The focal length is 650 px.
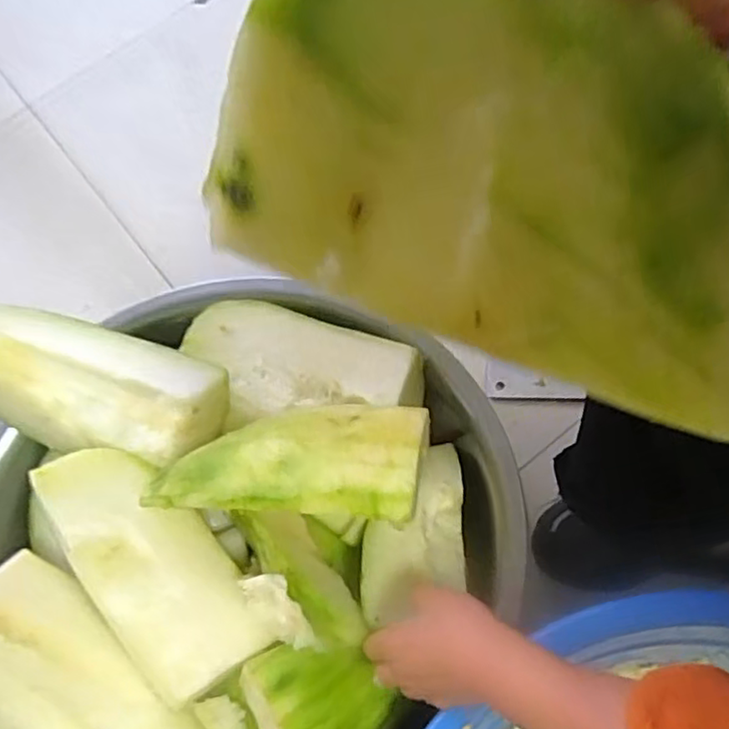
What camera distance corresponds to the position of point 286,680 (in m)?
0.485

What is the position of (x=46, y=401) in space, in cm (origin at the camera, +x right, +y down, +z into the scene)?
(-26.0, 4.0, 62.2)

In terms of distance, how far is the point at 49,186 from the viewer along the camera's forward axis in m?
1.063

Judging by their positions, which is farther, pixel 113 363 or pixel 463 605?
pixel 113 363

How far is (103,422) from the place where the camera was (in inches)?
24.07

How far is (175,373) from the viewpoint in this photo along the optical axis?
612 millimetres

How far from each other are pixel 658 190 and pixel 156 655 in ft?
1.709

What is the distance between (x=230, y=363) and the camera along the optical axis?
2.116 feet

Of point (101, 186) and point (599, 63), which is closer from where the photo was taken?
point (599, 63)

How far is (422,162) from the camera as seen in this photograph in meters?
0.133

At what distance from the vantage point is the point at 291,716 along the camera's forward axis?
0.468m

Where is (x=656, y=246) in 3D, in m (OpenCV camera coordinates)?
(0.060, -0.023, 0.128)

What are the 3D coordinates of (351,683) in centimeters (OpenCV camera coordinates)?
(-0.7, 25.6, 50.1)

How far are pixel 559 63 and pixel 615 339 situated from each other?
5.4 centimetres

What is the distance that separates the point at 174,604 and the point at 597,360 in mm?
492

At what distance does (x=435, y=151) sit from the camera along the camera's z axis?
132 millimetres

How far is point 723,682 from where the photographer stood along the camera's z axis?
0.868ft

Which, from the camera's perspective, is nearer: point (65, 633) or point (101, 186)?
point (65, 633)

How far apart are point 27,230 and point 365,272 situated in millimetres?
1038

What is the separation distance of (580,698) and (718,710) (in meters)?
0.076

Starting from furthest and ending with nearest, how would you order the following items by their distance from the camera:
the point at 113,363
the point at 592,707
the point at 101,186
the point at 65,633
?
the point at 101,186
the point at 113,363
the point at 65,633
the point at 592,707

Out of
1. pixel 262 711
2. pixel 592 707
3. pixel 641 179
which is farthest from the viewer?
pixel 262 711

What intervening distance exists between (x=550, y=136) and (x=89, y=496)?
0.535m
